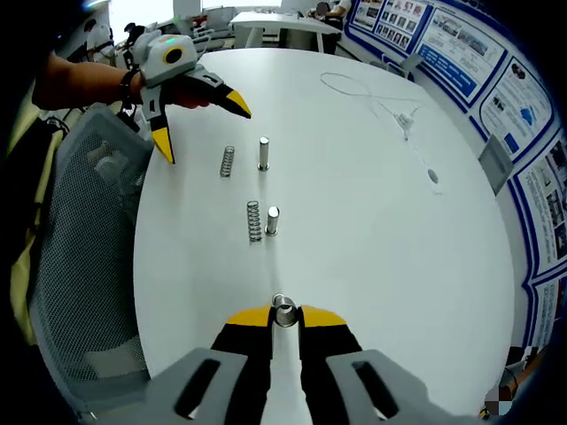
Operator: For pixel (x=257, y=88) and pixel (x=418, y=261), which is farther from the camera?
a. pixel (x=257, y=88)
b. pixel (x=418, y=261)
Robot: a
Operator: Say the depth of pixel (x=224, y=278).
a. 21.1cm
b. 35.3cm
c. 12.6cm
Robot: a
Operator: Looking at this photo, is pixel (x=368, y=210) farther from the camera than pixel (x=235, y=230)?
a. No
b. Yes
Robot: b
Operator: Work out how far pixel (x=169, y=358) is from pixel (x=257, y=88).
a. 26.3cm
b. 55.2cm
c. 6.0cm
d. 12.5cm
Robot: b
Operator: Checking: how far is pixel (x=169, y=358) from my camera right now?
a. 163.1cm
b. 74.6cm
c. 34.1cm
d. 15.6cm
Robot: d
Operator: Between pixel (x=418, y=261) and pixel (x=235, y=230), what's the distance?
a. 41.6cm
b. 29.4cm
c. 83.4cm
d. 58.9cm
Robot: b
